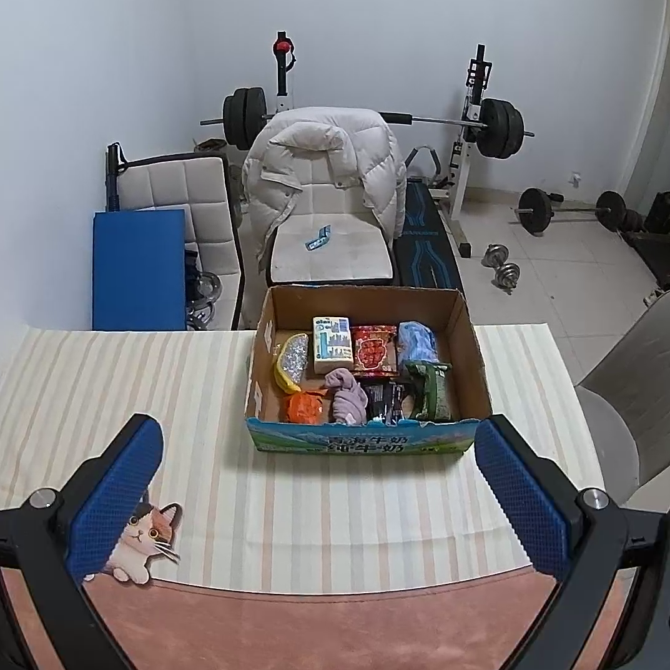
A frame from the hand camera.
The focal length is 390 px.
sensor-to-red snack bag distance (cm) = 62.7
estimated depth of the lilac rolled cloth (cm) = 56.3
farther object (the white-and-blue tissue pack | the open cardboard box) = white-and-blue tissue pack
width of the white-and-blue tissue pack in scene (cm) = 6.4
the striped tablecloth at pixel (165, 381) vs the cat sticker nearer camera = cat sticker
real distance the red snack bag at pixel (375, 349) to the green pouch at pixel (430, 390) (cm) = 12.3
